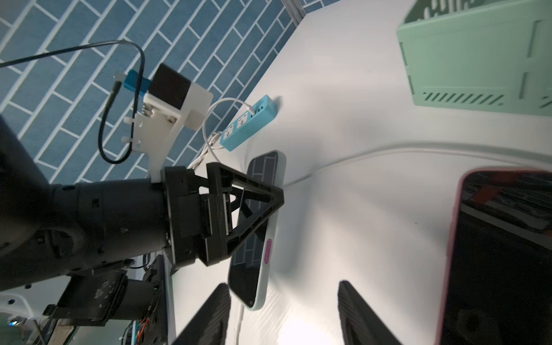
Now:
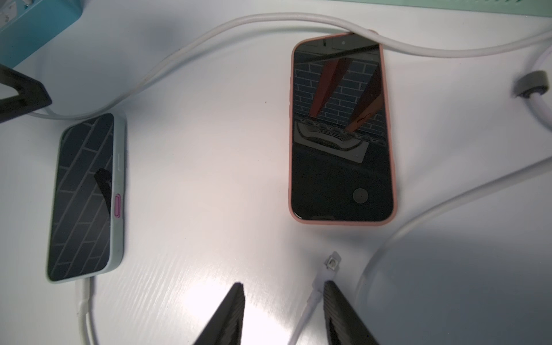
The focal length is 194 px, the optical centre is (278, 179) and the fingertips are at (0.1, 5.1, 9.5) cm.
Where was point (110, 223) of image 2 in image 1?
[261, 269]
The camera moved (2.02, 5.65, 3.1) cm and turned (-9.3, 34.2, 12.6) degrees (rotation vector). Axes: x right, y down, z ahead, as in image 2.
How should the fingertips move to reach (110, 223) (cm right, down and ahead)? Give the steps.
In image 1: (261, 269)
Lens distortion: small, but non-square pixels can throw off triangulation
Depth by eye ~ 17.3 cm
Right of the camera ~ -15.1 cm
Down from the camera ~ 3.7 cm
Offset = (right, down, depth) - fingertips = (-15.1, 3.7, 17.3) - (0.1, 5.1, 9.5) = (-15.2, -1.4, 7.8) cm
If I closed now, would that point be between the fingertips? no
